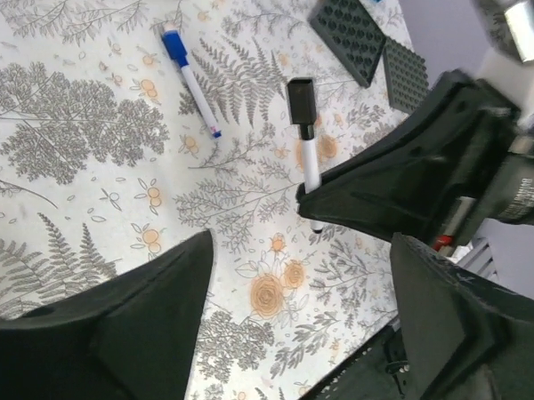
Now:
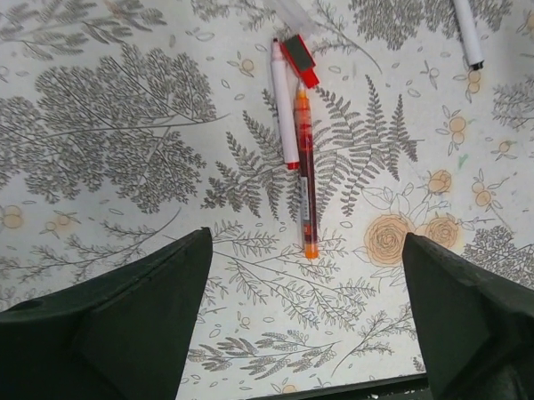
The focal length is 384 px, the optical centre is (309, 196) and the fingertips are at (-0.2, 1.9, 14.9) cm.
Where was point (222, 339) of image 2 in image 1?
out of view
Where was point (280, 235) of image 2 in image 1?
out of view
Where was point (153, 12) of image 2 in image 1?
out of view
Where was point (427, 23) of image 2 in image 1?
[95, 156]
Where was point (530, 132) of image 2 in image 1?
[216, 226]
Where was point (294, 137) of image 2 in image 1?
out of view
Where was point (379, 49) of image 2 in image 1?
[48, 186]
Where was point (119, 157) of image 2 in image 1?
out of view
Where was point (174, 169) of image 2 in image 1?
out of view
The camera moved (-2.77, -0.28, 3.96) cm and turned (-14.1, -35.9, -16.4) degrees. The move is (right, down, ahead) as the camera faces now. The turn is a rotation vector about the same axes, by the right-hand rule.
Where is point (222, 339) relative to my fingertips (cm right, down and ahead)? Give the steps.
Same point in image 1: out of view, so can't triangulate
Depth by eye ≈ 27.6 cm
Right of the camera = (x - centre x) × depth / focal length = (222 - 309) × 27.6 / 384 = -6.3 cm
Down from the camera = (y - centre y) × depth / focal length = (339 - 196) × 27.6 / 384 = 10.3 cm
Offset = (right, down, depth) - fingertips = (-6.3, 10.3, 27.6) - (-0.2, 1.9, 14.9) = (-6.1, 8.4, 12.7) cm
Between the fingers? no
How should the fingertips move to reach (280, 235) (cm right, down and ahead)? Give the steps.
Same point in image 1: out of view, so can't triangulate
Depth by eye ≈ 27.1 cm
Right of the camera = (x - centre x) × depth / focal length = (280 - 309) × 27.1 / 384 = -2.0 cm
Down from the camera = (y - centre y) × depth / focal length = (235 - 196) × 27.1 / 384 = 2.8 cm
Offset = (right, down, depth) - fingertips = (-2.0, 2.8, 27.1) - (-0.2, 1.9, 14.9) = (-1.8, 0.9, 12.2) cm
Between the fingers? no
